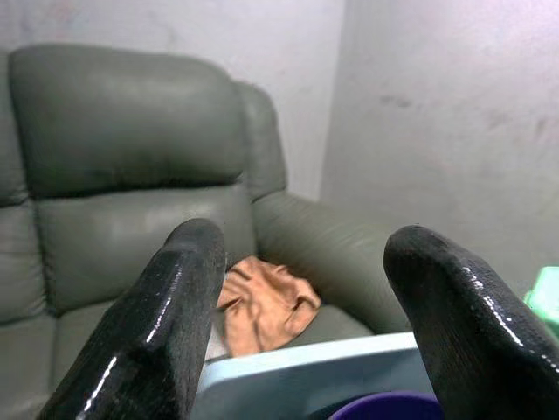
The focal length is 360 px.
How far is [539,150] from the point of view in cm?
85.1

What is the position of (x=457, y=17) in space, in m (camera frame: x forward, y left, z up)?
(0.986, -0.483, 0.528)

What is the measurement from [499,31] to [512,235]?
52.2 cm

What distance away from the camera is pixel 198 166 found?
0.882 metres

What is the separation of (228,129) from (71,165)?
376mm

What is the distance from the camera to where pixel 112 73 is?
31.57 inches

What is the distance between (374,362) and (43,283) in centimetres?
74.2

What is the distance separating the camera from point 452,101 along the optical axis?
102.1 cm

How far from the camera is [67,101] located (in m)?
0.775

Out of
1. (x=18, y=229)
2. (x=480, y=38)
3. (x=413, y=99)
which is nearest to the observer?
(x=18, y=229)

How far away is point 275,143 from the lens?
3.555 ft

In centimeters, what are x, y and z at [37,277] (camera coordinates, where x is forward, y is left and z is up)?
(77.6, 54.5, -15.5)

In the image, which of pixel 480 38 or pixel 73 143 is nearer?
pixel 73 143

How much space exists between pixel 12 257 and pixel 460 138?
115.9cm

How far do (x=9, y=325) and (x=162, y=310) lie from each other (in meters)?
0.914

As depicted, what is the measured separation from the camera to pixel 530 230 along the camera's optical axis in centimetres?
87.8

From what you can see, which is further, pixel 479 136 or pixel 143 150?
pixel 479 136

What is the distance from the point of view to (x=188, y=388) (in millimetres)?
71

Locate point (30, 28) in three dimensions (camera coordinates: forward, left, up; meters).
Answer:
(0.874, 0.628, 0.442)

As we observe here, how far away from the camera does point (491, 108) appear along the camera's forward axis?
935 millimetres

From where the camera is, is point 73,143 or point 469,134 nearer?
point 73,143

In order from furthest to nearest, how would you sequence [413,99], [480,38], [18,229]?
[413,99], [480,38], [18,229]

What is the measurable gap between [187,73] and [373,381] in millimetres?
793
